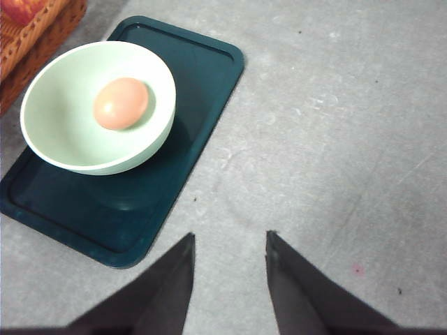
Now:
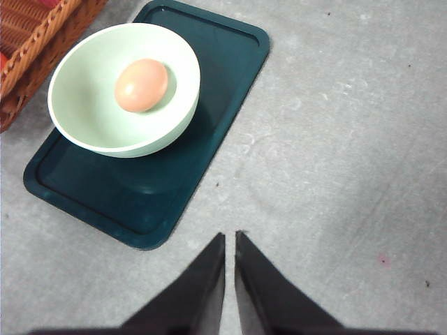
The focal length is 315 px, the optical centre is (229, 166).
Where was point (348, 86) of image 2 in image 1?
[320, 101]
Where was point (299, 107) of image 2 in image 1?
[273, 121]
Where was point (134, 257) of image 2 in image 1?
[111, 277]
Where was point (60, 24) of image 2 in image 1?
[33, 41]
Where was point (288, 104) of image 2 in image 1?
[263, 119]
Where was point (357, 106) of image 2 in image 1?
[328, 120]
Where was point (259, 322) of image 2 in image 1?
on the gripper
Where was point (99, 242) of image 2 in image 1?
[74, 262]
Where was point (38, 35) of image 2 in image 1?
[10, 53]
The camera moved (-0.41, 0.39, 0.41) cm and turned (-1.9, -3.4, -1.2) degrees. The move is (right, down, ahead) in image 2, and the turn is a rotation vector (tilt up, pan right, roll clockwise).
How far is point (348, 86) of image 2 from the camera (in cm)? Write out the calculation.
Same point in image 1: (320, 101)
Lens distortion: small
Corrected for the turn = (320, 101) rotated by (1.9, 3.4, 1.2) degrees = (343, 91)
Shift in x = 343 - 348 = -5 px, too small to triangulate
Estimated depth: about 33.1 cm
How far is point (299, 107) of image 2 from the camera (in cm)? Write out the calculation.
Same point in image 1: (273, 121)
Lens distortion: small
Corrected for the turn = (273, 121) rotated by (1.9, 3.4, 1.2) degrees = (294, 111)
Shift in x = 294 - 299 = -5 px, too small to triangulate
Estimated depth: about 32.6 cm
